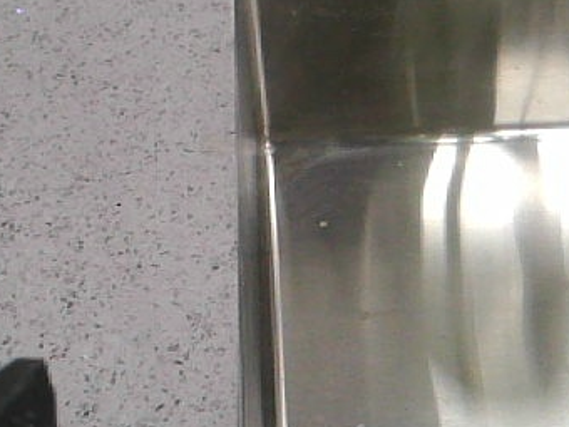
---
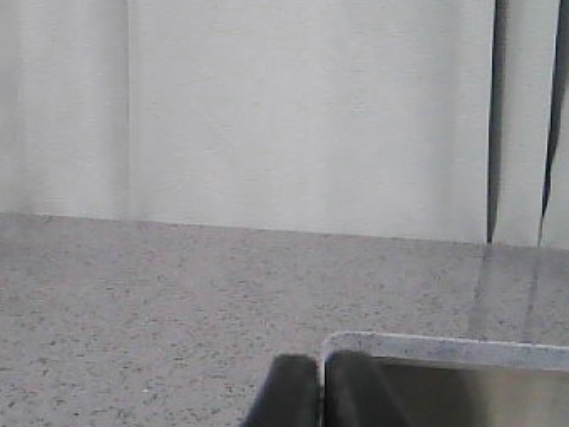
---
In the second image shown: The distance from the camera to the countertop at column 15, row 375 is 16.0 inches.
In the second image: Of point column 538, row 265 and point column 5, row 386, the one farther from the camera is point column 538, row 265.
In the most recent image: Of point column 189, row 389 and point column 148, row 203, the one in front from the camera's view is point column 189, row 389.
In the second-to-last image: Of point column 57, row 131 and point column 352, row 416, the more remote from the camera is point column 352, row 416.
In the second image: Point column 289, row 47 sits 23.6 inches from the camera.
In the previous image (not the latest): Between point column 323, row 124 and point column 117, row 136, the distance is 10.8 inches.
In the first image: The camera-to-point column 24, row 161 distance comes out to 13.4 inches.
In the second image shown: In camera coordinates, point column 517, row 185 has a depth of 24.2 inches.
